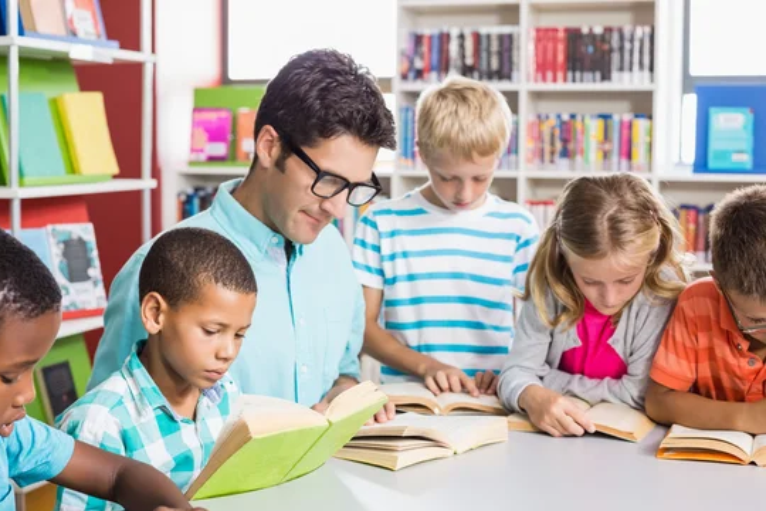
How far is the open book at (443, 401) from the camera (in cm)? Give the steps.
Edges: (380, 389), (504, 409)
Real span ≈ 23.9 cm
Apparent span = √((504 - 380)² + (409 - 389)²) = 126 px
Focal length ≈ 1060 px
Distance from the camera = focal length × real span / apparent span = 1060 × 23.9 / 126 = 201.1 cm
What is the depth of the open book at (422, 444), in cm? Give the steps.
Edges: (336, 458), (500, 416)
Real span ≈ 26.7 cm
Apparent span = √((500 - 336)² + (458 - 416)²) = 169 px
Distance from the camera = focal length × real span / apparent span = 1060 × 26.7 / 169 = 167.5 cm
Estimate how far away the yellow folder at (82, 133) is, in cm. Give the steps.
Edges: (77, 91), (96, 176)
Real span ≈ 29.5 cm
Apparent span = √((96 - 77)² + (176 - 91)²) = 87 px
Distance from the camera = focal length × real span / apparent span = 1060 × 29.5 / 87 = 359.4 cm
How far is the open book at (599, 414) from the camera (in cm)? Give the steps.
Edges: (508, 415), (652, 429)
Real span ≈ 25.6 cm
Apparent span = √((652 - 508)² + (429 - 415)²) = 145 px
Distance from the camera = focal length × real span / apparent span = 1060 × 25.6 / 145 = 187.1 cm
